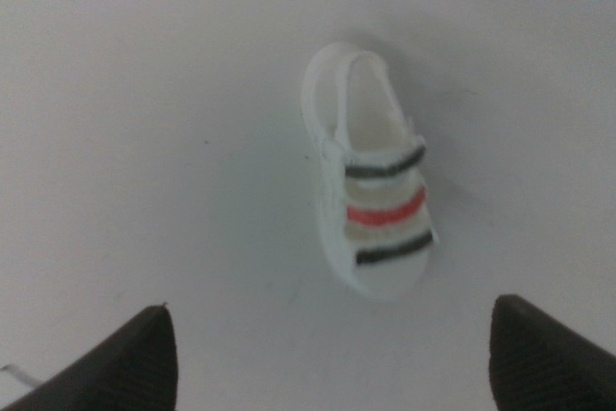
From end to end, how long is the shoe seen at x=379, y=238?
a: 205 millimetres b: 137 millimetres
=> b: 137 millimetres
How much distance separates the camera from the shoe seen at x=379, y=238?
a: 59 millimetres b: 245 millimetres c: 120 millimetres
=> b: 245 millimetres
